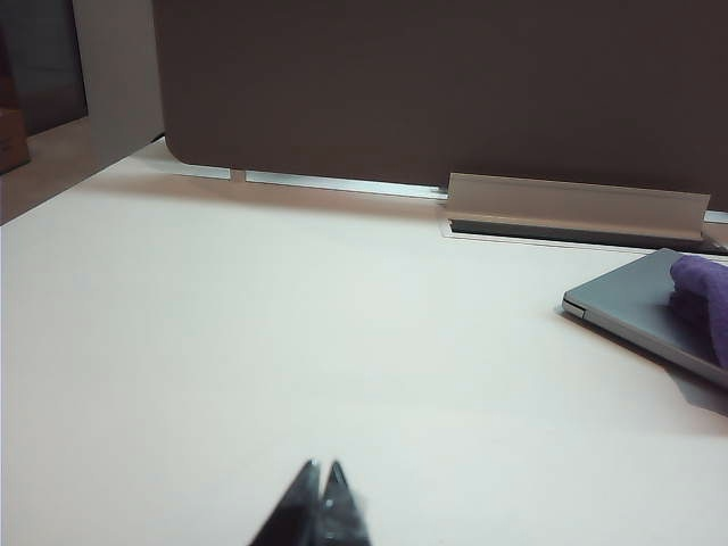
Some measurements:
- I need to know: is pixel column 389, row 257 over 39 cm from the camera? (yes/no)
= yes
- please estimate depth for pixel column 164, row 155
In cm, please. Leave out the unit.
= 95.5
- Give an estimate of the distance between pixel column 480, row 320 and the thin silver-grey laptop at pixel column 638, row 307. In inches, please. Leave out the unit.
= 5.9
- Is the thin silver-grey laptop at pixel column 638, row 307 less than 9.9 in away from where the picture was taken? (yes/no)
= no
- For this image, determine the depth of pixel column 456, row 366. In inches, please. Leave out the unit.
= 16.5
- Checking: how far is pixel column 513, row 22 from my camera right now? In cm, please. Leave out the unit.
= 67.8
